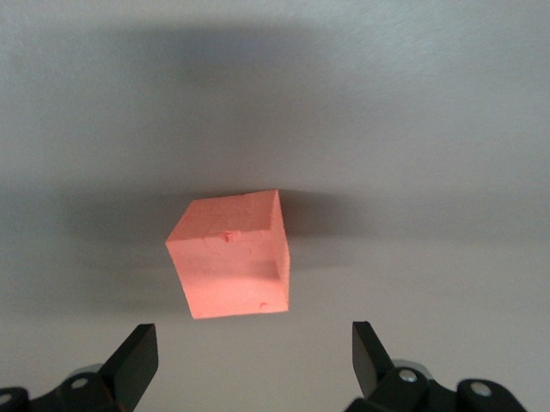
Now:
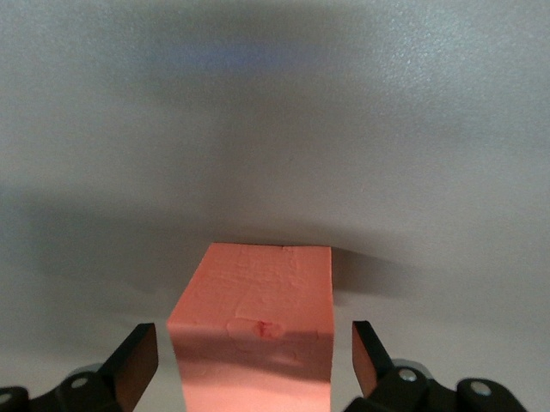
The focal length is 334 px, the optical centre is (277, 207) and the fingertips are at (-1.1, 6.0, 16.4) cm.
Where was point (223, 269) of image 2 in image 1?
[201, 212]
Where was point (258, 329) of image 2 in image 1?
[224, 237]
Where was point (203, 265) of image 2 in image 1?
[187, 212]
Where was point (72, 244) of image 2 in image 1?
[93, 217]
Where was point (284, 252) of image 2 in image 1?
[243, 197]
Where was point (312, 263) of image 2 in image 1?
[262, 199]
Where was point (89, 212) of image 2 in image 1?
[103, 191]
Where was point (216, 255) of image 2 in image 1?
[196, 206]
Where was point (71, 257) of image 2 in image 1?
[94, 228]
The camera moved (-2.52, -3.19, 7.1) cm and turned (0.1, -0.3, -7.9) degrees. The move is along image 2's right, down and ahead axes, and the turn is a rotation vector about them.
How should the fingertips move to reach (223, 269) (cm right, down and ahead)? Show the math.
Match in image 1: (201, 212)
Lens distortion: small
Without the rotation = (201, 212) rotated by (-0.1, 0.3, 7.9) degrees = (203, 202)
Disparity in y = 202 - 269 = -67 px
Pixels from centre = 202 - 207 = -5 px
Depth = (focal length · move down - pixels from centre · move ahead) / disparity = (334 · (-3.19) - (-5) · 7.1) / (-67) = (-1065.46 - (-35.5)) / (-67) = -1029.96 / (-67) = 15.4 cm
Right of the camera = (x - centre x) · depth / focal length = (223 - 277) · 15.4 / 334 = -2.5 cm
Down from the camera = (y - centre y) · depth / focal length = (269 - 207) · 15.4 / 334 = 2.9 cm
From the fingertips = (right, down, depth) - fingertips = (-2.5, 2.9, 15.4) - (-1.1, 6.0, 16.4) = (-1.4, -3.1, -1.0) cm
If I closed now, would that point be between the fingertips? no
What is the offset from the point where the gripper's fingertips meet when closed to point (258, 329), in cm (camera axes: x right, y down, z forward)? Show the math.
Match in image 1: (224, 237)
Lens distortion: small
Without the rotation = (224, 237) rotated by (-0.1, 0.3, 7.9) degrees = (222, 230)
Disparity in y = 230 - 329 = -99 px
Pixels from centre = 230 - 207 = 23 px
Depth = (focal length · move down - pixels from centre · move ahead) / disparity = (334 · (-3.19) - 23 · 7.1) / (-99) = (-1065.46 - 163.3) / (-99) = -1228.76 / (-99) = 12.4 cm
Right of the camera = (x - centre x) · depth / focal length = (258 - 277) · 12.4 / 334 = -0.7 cm
Down from the camera = (y - centre y) · depth / focal length = (329 - 207) · 12.4 / 334 = 4.5 cm
From the fingertips = (right, down, depth) - fingertips = (-0.7, 4.5, 12.4) - (-1.1, 6.0, 16.4) = (0.4, -1.5, -4.0) cm
If I closed now, would that point be between the fingertips? no
